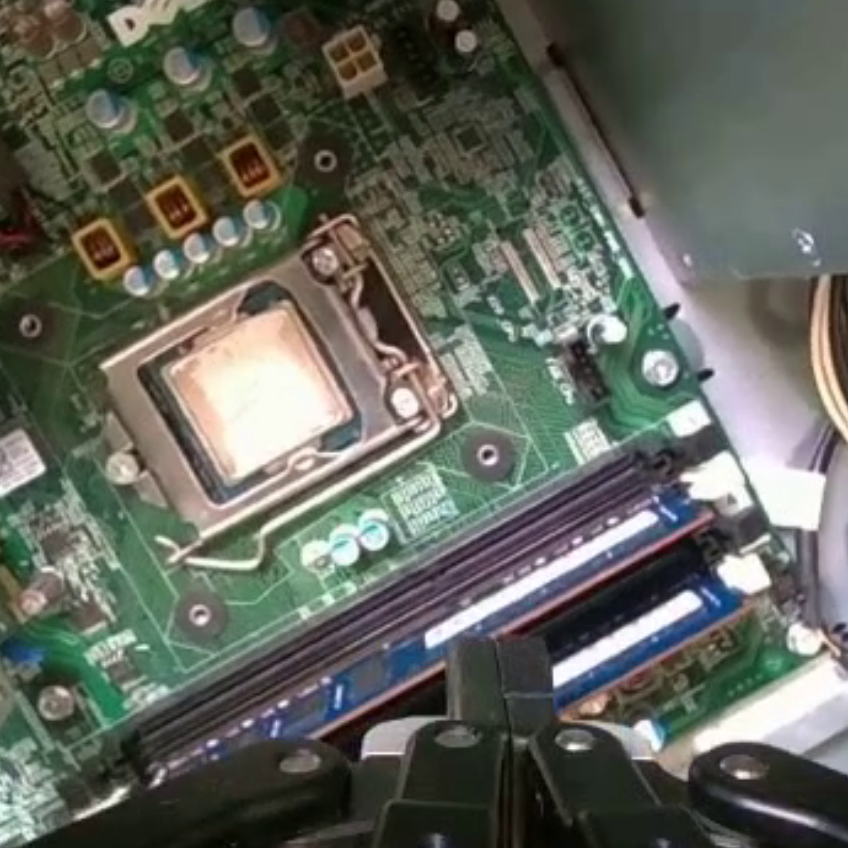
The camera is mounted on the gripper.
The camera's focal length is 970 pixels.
I'd like the real length of the square silver processor at <298, 384>, please.
=> 0.072 m
the square silver processor at <298, 384> how wide
=> 0.051 m
Could you work out the distance between the square silver processor at <298, 384> and the green motherboard at <195, 281>?
=> 0.032 m
Need depth of the green motherboard from the camera.
=> 0.214 m
